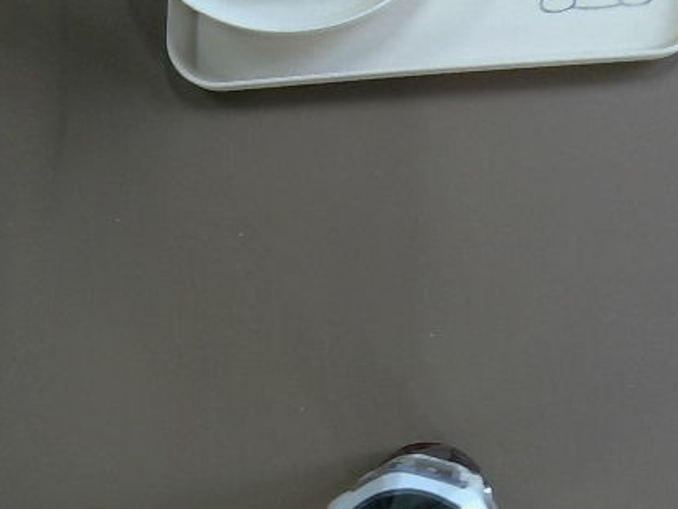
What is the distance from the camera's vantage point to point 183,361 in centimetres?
42.3

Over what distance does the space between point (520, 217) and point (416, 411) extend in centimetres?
11.9

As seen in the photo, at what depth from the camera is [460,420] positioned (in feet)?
1.29

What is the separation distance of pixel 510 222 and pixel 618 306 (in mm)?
72

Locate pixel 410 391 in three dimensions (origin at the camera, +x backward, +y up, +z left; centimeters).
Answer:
(-39.9, -7.4, -3.8)

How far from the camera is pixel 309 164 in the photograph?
43.5cm

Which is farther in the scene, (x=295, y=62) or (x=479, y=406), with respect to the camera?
(x=295, y=62)

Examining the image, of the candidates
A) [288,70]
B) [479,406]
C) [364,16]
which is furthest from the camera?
[288,70]

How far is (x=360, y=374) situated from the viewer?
1.330ft

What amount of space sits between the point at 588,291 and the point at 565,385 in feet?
0.17

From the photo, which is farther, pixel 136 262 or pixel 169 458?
pixel 136 262

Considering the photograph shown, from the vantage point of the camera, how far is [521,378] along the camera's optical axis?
392mm

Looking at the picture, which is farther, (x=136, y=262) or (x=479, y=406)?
(x=136, y=262)

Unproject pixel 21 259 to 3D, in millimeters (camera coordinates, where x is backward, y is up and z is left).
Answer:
(-452, -3, 192)

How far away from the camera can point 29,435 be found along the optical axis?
16.83 inches

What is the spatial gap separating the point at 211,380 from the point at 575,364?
0.649ft

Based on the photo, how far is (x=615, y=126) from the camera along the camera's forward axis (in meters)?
0.41

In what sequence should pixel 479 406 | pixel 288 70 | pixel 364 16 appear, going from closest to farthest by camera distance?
pixel 479 406, pixel 364 16, pixel 288 70

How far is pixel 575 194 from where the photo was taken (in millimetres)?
408

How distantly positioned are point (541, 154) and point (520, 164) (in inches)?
0.49

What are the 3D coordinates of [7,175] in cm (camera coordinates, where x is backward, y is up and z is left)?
(-46.5, 4.9, 20.6)

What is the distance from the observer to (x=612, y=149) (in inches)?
16.15

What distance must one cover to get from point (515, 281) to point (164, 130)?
0.23 metres
